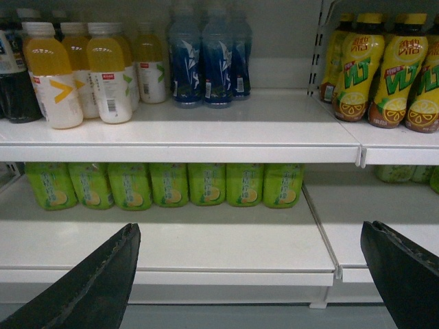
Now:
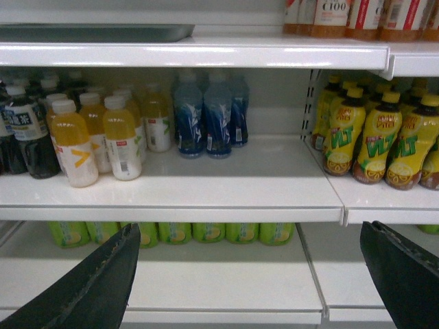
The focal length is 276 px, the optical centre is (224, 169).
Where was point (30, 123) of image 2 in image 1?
[3, 52]
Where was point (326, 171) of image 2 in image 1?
[338, 117]
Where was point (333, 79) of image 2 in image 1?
[345, 17]
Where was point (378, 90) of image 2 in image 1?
[399, 20]
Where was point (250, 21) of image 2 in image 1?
out of view
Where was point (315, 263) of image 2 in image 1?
[324, 225]
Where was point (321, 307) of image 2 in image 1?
[333, 267]
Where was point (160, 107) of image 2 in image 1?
[153, 49]
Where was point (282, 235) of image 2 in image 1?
[288, 195]
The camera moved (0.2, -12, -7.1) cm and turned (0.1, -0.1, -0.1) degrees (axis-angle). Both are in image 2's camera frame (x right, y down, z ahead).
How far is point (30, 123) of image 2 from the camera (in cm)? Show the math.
Match in image 1: (3, 52)
Lens distortion: small
With the camera's turn undone = (3, 52) rotated by (-0.1, 0.1, 0.1) degrees = (4, 52)
Parallax in y = 52 - 123 = -71 px
Pixels from centre = 52 - 169 = -117 px
Depth = (focal length · move down - pixels from centre · move ahead) / parallax = (276 · (-12) - (-117) · (-7.1)) / (-71) = (-3312 - 830.7) / (-71) = -4142.7 / (-71) = 58.3 cm
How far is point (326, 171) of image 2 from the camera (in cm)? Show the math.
Match in image 1: (338, 117)
Lens distortion: small
With the camera's turn undone = (338, 117) rotated by (-0.1, 0.1, 0.1) degrees = (339, 118)
Parallax in y = 118 - 171 = -53 px
Pixels from centre = 118 - 169 = -51 px
Depth = (focal length · move down - pixels from centre · move ahead) / parallax = (276 · (-12) - (-51) · (-7.1)) / (-53) = (-3312 - 362.1) / (-53) = -3674.1 / (-53) = 69.3 cm
